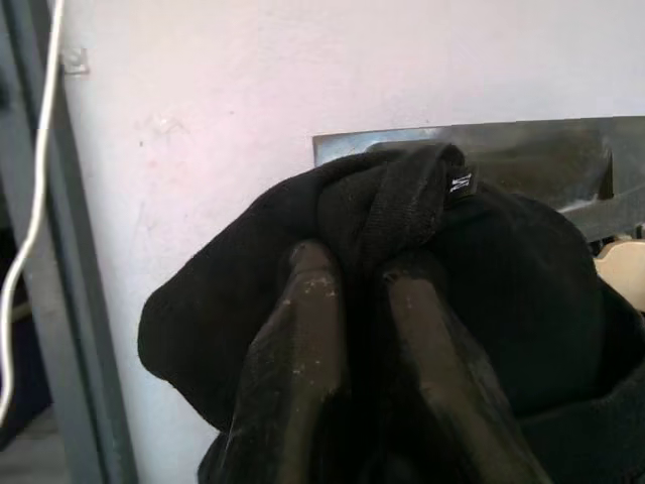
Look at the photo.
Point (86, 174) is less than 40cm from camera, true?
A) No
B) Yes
A)
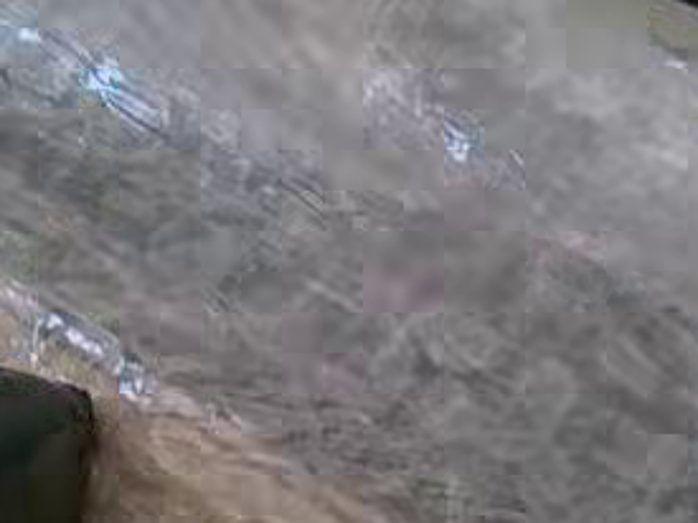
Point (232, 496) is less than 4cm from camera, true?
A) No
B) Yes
A)
